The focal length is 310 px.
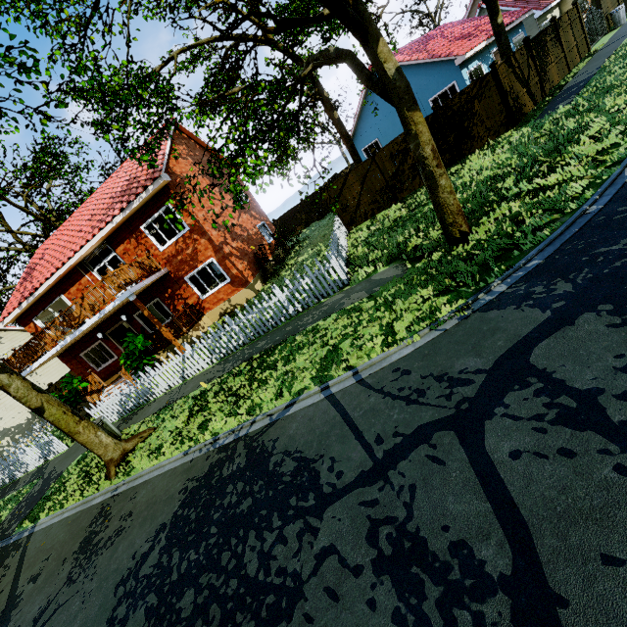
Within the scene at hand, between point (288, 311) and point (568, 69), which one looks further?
point (568, 69)

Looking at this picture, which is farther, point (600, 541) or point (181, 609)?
point (181, 609)

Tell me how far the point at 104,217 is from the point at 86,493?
1184cm

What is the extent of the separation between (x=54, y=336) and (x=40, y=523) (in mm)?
8605

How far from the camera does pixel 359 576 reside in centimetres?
288

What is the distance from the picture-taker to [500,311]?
4.70 meters

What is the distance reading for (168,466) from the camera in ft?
23.1

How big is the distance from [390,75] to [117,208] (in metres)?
13.2

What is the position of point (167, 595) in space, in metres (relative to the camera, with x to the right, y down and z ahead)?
(-1.89, 3.63, 4.04)

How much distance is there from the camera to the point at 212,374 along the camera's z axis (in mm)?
10250

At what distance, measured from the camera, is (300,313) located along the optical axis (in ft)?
32.6

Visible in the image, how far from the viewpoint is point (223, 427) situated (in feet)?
22.4

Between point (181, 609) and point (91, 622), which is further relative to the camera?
point (91, 622)

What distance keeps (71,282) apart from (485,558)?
20320 mm

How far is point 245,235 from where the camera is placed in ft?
60.7

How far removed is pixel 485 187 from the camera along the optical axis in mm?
8570

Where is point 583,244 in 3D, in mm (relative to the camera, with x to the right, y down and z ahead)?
(4137, -1059, 4805)

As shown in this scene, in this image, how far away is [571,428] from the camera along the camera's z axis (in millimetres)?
2830

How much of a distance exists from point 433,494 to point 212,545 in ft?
10.4

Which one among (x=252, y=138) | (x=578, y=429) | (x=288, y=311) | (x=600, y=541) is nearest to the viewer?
(x=600, y=541)

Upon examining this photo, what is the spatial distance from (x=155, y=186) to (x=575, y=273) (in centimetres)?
1459

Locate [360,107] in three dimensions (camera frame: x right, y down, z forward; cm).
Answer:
(361, -1599, 2431)

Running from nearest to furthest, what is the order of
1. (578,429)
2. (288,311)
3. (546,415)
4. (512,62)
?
1. (578,429)
2. (546,415)
3. (288,311)
4. (512,62)
